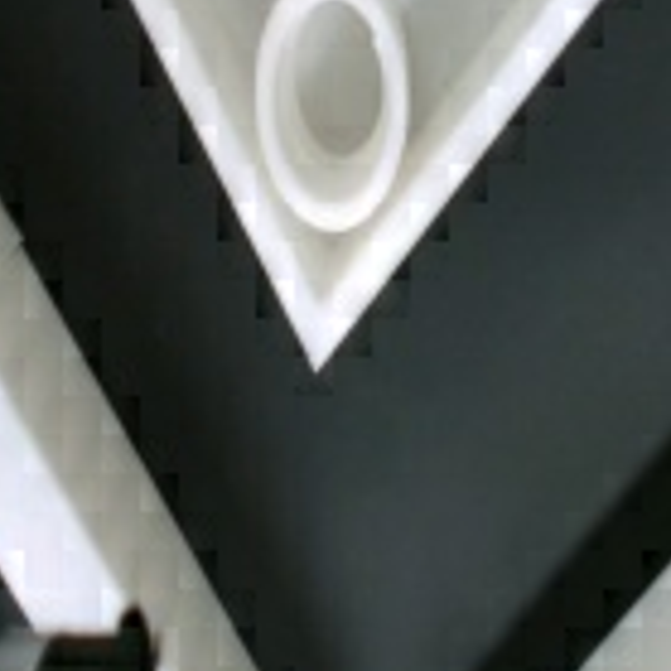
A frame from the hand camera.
Q: Need depth of the point at (147, 118) from the camera. Roughly is fine. Tell me briefly.
A: About 19 cm.
Q: Along the viewing direction, how far away is the point at (306, 369)? Roughly is fine. Answer in a sentence.
A: It's roughly 20 cm from the lens.
Q: From the camera, how far is the point at (427, 629)? Roughly is fine. Tell me briefly.
A: Roughly 22 cm.
Q: Identify the one closer to the camera: the point at (461, 166) or the point at (388, 446). Answer in a sentence.
A: I'd say the point at (461, 166).
Q: From this vantage point, how far off is the point at (591, 601)? Roughly is fine. Answer in a sentence.
A: Its depth is about 21 cm.
Q: Quick sanity check: the point at (94, 533) more than 45 cm out from the camera? True or false?
A: false
